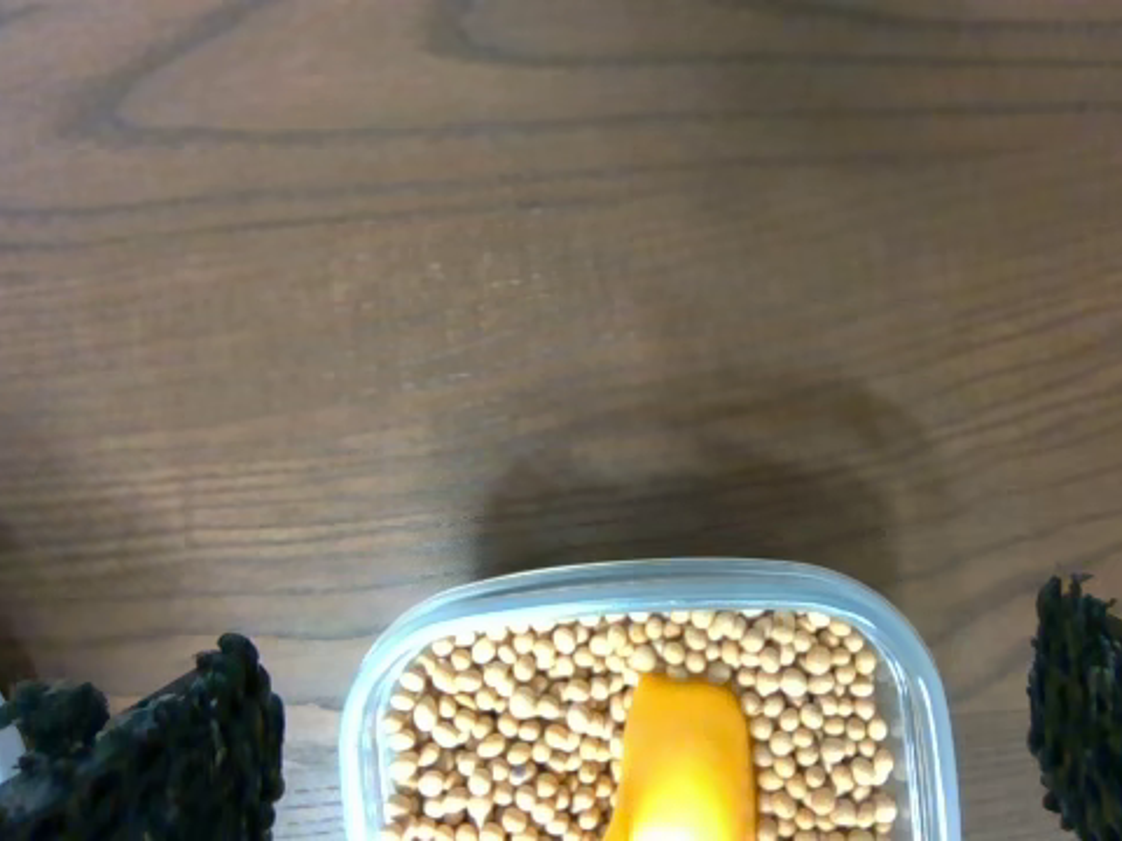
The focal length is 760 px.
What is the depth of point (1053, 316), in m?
0.26
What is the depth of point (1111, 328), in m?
0.26
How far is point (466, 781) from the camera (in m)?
0.21
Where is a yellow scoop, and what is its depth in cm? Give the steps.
Pixel: (688, 762)
Edge pixels: (622, 758), (749, 758)
Size in pixels = 749 - 622 = 127 px
True size: about 3.3 cm
Distance from the camera = focal length * true size / size in pixels = 760 * 3.3 / 127 = 19.7 cm
